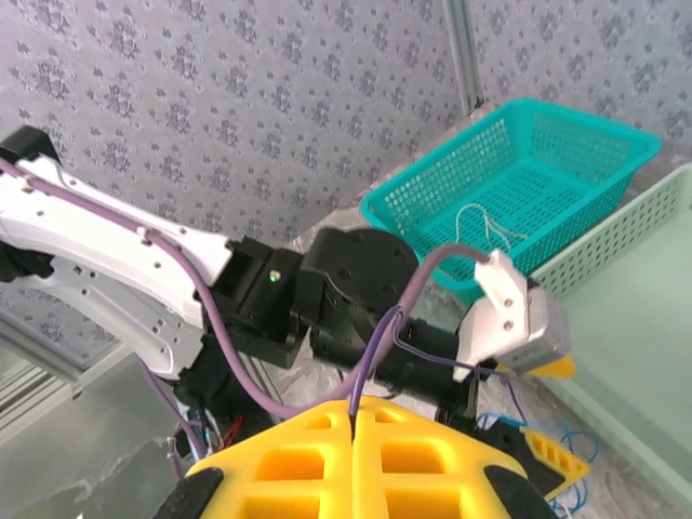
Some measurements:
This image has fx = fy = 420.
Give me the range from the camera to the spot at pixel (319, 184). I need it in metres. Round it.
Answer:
It's roughly 0.89 metres from the lens.
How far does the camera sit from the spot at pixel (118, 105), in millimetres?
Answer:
It's 643 millimetres away.
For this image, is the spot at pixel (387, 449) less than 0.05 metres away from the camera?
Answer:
no
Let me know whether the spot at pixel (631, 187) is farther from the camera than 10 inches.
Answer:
yes
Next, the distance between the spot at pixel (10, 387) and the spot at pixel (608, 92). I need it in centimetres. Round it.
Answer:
roughly 126 centimetres
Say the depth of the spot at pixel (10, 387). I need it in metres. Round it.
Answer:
The spot at pixel (10, 387) sits about 0.85 metres away.
